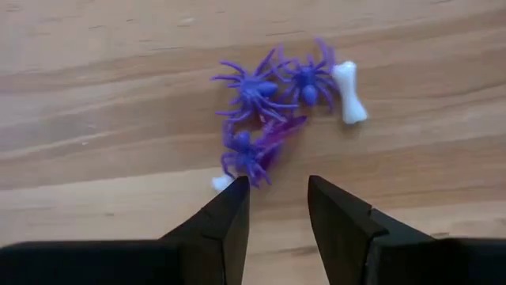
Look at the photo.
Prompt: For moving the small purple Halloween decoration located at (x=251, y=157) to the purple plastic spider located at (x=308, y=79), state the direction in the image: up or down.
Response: up

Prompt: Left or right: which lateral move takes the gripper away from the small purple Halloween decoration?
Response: right

